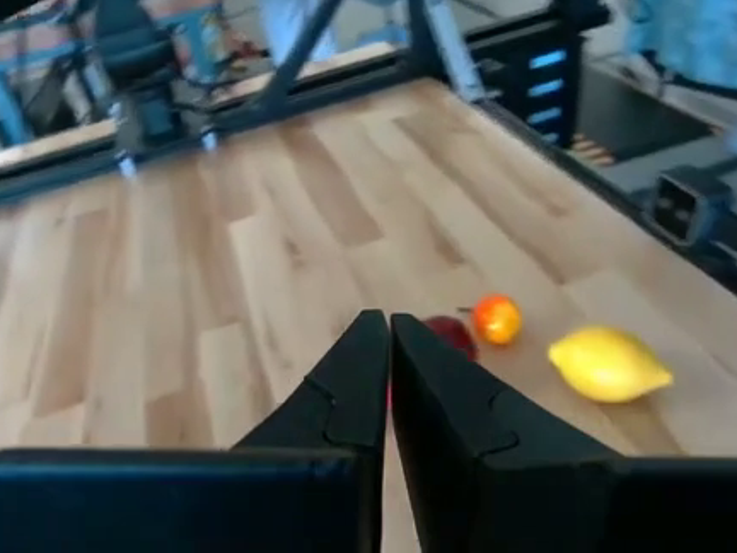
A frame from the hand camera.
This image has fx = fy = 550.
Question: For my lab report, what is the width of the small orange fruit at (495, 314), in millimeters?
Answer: I'd say 31 mm.

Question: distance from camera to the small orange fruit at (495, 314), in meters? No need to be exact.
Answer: It's roughly 0.36 m from the lens.

